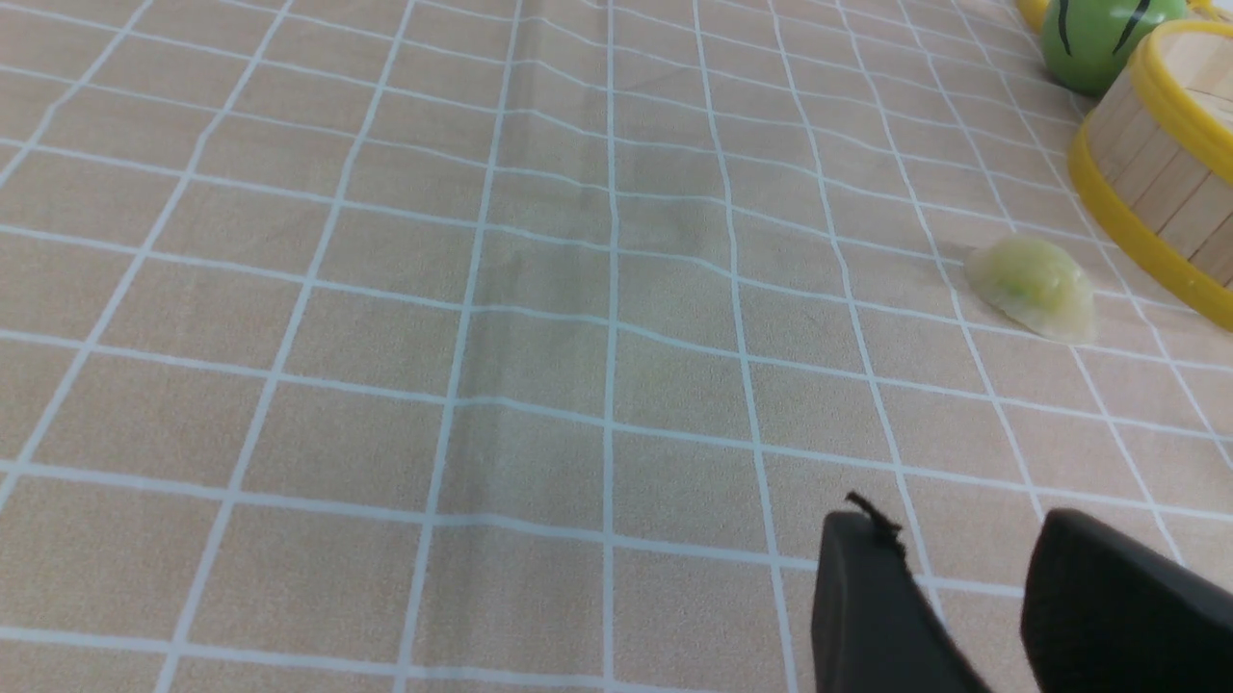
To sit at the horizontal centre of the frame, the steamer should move left.
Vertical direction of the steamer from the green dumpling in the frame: up
